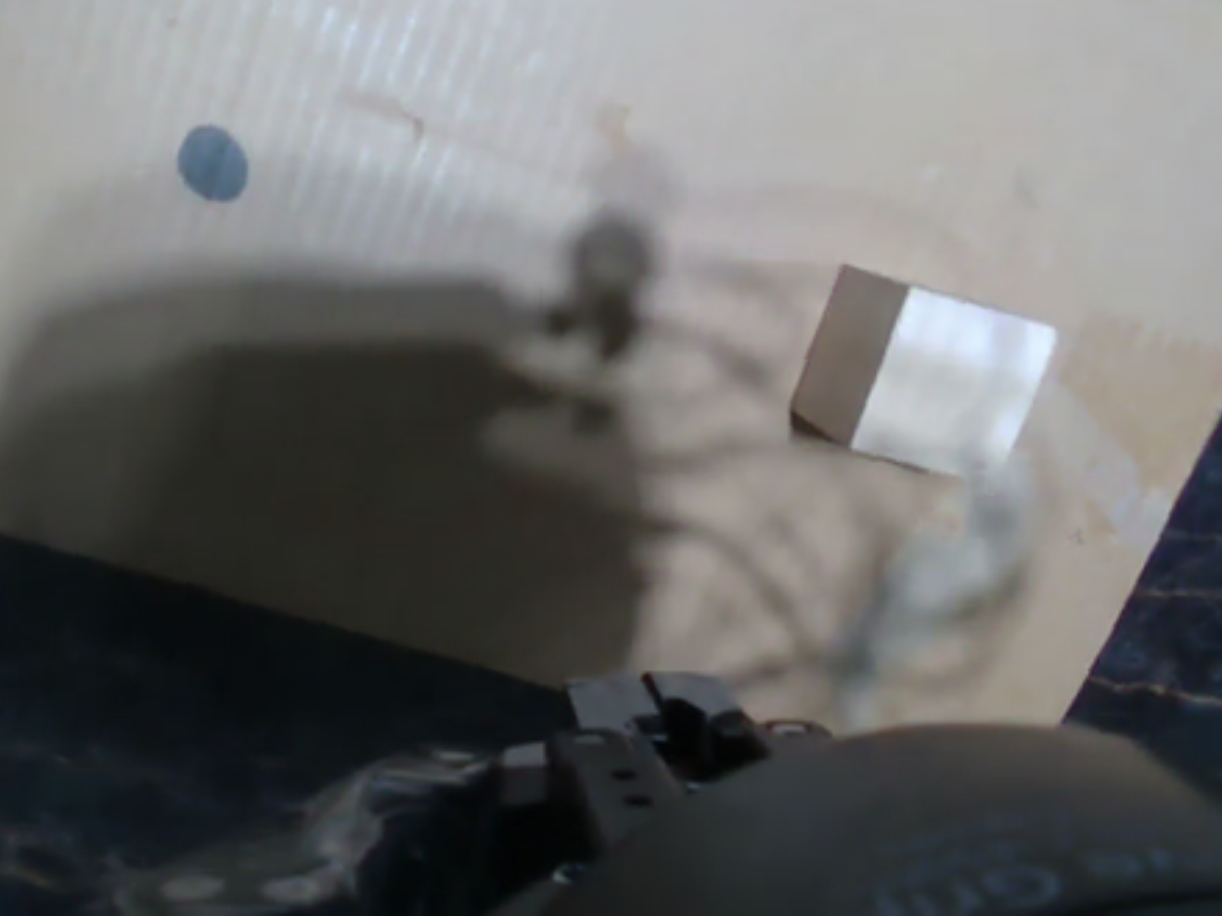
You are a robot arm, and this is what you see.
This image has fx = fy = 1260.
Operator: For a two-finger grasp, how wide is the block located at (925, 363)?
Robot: Roughly 66 mm.
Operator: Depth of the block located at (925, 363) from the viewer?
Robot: Roughly 369 mm.
